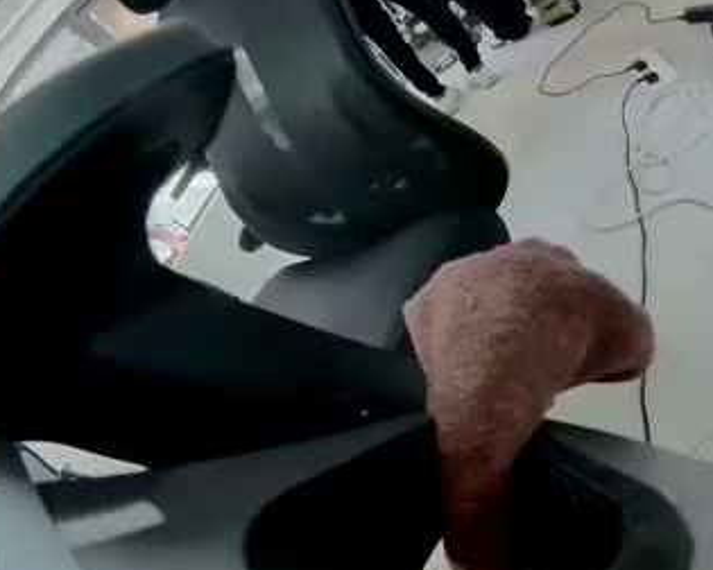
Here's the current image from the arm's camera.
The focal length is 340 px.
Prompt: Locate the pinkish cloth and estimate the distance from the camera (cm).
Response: (x=510, y=329), 8.5 cm

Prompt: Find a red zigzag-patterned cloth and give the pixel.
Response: not found

